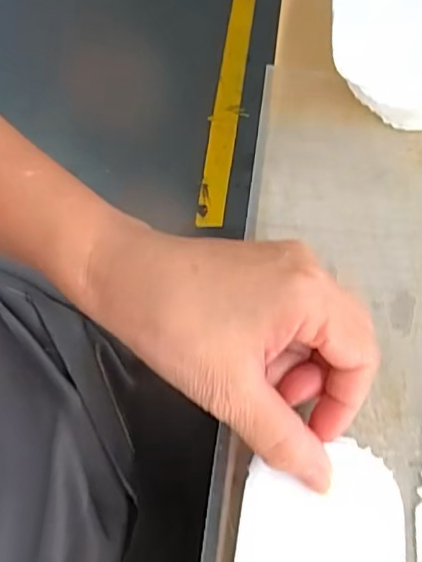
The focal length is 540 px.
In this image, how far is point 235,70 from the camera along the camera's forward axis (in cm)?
127.5

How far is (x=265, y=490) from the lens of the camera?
252mm

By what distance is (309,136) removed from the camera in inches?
12.75

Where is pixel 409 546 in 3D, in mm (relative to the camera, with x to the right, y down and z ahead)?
(85, 108, 242)

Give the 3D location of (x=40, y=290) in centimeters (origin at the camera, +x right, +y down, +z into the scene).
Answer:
(-11.3, 0.1, 39.4)

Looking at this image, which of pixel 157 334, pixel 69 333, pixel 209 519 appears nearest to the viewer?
pixel 157 334

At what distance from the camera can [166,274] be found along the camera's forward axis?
22.4 centimetres

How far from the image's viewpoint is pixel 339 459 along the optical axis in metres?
0.244

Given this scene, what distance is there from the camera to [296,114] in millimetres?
330

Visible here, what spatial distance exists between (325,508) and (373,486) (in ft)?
0.074

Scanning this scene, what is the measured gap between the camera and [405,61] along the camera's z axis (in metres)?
0.303

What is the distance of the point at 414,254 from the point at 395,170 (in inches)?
2.10

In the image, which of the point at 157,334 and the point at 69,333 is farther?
the point at 69,333

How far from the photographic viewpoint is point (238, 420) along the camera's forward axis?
0.751 feet

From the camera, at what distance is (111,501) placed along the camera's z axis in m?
0.334

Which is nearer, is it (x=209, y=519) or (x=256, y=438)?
(x=256, y=438)

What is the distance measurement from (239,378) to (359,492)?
2.92 inches

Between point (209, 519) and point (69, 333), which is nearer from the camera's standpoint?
point (209, 519)

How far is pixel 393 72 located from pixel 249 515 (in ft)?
0.807

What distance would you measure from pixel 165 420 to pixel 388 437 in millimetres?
176

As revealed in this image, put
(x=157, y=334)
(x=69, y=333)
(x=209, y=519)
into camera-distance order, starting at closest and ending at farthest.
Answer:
1. (x=157, y=334)
2. (x=209, y=519)
3. (x=69, y=333)

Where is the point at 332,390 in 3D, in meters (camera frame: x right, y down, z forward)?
(0.054, 0.045, 0.241)

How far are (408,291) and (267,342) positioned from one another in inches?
3.76
